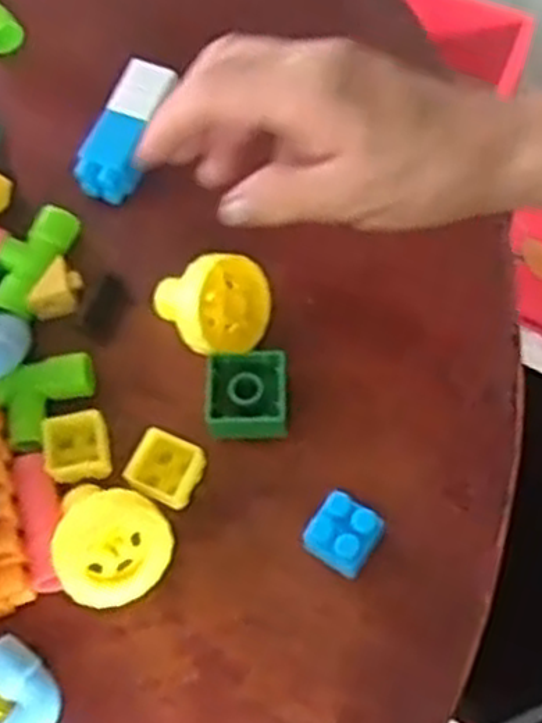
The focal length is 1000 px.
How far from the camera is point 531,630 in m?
0.470

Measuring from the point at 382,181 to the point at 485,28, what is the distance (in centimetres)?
79.4

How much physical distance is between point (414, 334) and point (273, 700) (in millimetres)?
162

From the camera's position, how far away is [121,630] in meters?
0.397

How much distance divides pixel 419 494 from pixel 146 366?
0.430ft

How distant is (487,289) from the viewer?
0.443 metres

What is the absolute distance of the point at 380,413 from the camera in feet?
1.395

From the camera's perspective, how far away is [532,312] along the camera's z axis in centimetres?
102.8

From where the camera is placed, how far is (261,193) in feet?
1.209

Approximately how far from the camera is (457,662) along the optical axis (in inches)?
14.93

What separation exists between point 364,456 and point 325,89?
0.514 feet

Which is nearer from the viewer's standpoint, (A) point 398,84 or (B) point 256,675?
(A) point 398,84

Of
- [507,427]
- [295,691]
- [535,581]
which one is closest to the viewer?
[295,691]

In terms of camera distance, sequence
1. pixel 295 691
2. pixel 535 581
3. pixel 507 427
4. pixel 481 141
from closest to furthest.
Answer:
pixel 481 141
pixel 295 691
pixel 507 427
pixel 535 581

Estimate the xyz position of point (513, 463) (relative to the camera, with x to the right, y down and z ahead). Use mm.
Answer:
(101, 42, 417)

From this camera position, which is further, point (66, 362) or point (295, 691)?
point (66, 362)

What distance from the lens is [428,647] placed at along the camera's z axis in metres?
0.383

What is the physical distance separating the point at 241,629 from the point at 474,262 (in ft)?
0.615

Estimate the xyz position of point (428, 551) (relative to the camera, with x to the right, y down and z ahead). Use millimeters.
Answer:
(63, 76, 402)

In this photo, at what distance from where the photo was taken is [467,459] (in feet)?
1.369

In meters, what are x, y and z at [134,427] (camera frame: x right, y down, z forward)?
(-0.059, 0.028, 0.434)

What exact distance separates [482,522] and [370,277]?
0.388ft

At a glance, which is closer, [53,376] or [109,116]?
[53,376]
